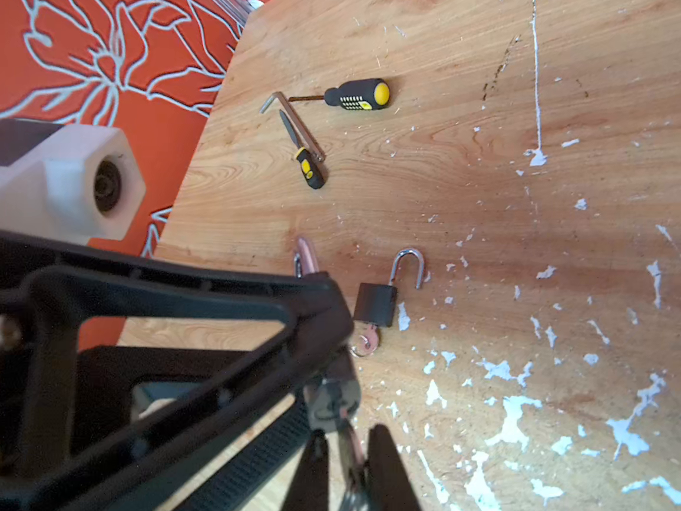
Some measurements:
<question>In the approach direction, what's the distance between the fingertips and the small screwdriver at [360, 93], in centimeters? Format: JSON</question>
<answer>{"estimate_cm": 33.6}</answer>
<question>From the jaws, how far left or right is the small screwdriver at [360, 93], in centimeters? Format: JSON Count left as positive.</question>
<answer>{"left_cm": -1.5}</answer>
